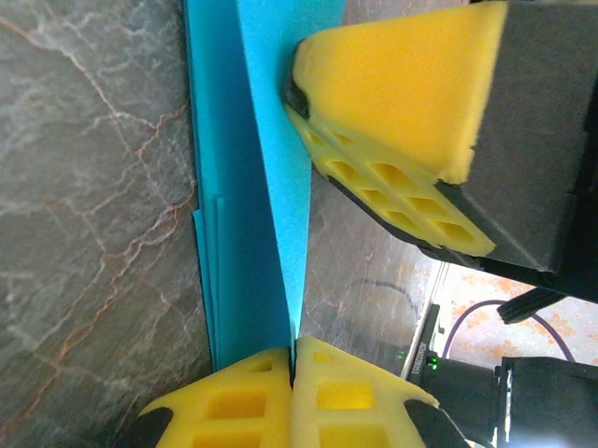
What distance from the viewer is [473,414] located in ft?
1.03

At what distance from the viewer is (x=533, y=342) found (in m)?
0.61

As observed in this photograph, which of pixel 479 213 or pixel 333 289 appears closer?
pixel 479 213

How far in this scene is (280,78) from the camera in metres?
0.08

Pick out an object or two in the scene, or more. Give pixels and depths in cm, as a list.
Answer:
- paper [248,187]: 8.0 cm

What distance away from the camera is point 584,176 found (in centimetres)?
8.8

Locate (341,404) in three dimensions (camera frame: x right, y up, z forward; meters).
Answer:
(0.009, -0.035, 0.072)

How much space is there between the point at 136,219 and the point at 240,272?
0.03 meters

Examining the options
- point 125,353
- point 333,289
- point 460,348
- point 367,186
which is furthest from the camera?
point 460,348

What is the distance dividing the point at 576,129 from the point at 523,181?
19 mm

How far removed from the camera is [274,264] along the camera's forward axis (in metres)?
0.09

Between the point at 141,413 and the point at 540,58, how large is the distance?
0.322ft

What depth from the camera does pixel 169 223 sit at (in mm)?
69

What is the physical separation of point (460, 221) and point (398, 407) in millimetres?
42

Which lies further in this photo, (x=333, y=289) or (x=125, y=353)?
(x=333, y=289)

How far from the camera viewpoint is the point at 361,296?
0.18m

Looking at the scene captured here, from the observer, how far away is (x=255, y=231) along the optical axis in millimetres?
84

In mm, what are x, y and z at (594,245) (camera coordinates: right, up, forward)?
(72, -5, 88)
